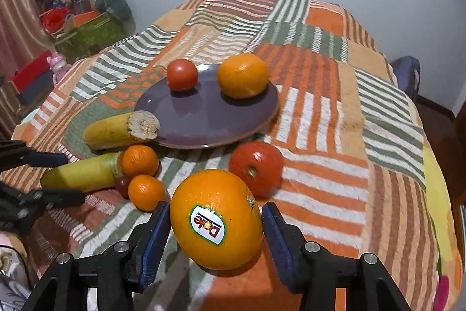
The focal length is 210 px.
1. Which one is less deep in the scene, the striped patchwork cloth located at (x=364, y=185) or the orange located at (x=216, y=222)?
orange
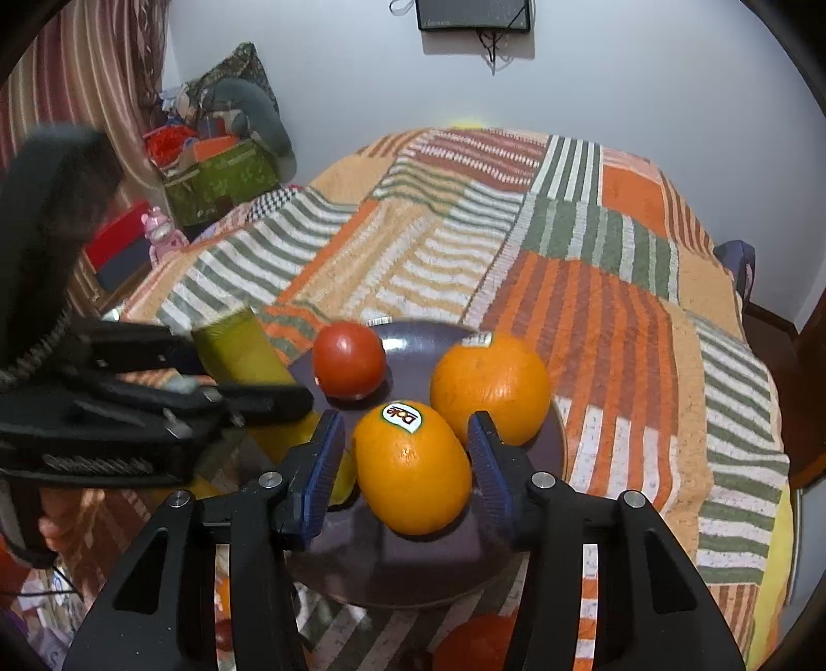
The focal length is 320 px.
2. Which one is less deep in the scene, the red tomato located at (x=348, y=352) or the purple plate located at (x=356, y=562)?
purple plate
